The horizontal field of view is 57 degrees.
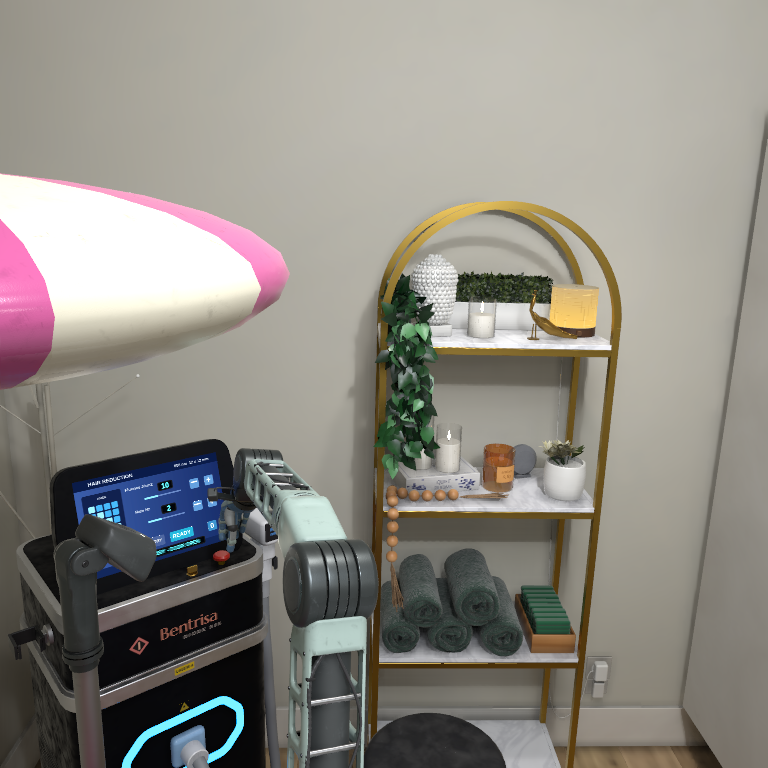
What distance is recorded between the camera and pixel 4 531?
2065mm

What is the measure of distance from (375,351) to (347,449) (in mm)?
314

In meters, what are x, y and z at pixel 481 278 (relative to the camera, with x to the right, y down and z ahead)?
(0.263, -0.285, 1.893)

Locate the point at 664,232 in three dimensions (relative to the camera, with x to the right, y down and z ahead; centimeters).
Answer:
(80.1, -43.3, 200.3)

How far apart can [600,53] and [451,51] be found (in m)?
0.40

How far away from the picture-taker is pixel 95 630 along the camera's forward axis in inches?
36.97

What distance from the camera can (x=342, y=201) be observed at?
1.95 metres

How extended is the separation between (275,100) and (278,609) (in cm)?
153.0

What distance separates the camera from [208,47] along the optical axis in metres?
1.84

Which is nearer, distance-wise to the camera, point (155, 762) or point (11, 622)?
point (155, 762)

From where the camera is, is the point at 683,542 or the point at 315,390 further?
the point at 683,542

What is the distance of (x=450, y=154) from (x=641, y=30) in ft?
1.95

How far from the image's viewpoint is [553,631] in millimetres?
1967

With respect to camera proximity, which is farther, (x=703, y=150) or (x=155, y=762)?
(x=703, y=150)

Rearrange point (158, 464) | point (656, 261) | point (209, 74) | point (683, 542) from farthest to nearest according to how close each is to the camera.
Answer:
point (683, 542) > point (656, 261) > point (209, 74) > point (158, 464)

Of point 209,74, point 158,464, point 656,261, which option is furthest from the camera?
point 656,261

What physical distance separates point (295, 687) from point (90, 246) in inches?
29.94

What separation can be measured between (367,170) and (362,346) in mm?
494

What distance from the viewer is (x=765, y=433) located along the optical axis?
1.88m

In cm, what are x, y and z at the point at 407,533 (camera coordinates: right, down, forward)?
(7.4, 46.9, 220.3)

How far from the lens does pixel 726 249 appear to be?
2021mm

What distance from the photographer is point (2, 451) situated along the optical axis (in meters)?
2.04

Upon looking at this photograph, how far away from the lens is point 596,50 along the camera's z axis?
187.9cm
